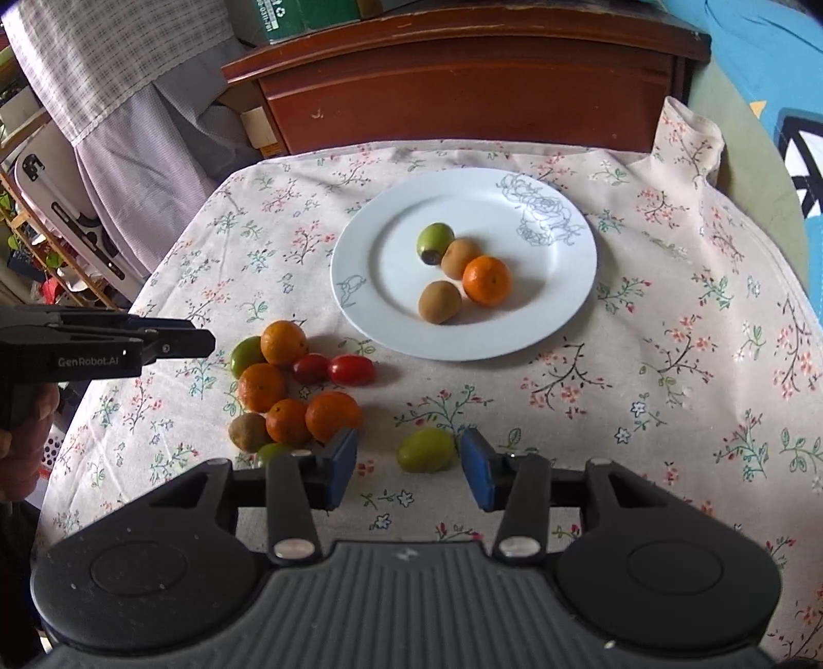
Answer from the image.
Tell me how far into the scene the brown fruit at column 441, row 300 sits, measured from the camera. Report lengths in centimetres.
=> 24.2 cm
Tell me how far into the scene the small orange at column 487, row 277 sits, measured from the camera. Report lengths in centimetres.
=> 23.8 cm
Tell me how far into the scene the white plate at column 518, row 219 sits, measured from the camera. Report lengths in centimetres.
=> 29.8 cm
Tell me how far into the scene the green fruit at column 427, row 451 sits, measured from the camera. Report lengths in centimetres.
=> 19.7 cm
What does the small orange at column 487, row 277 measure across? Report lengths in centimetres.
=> 3.3 cm
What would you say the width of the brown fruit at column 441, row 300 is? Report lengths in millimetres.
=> 30 mm
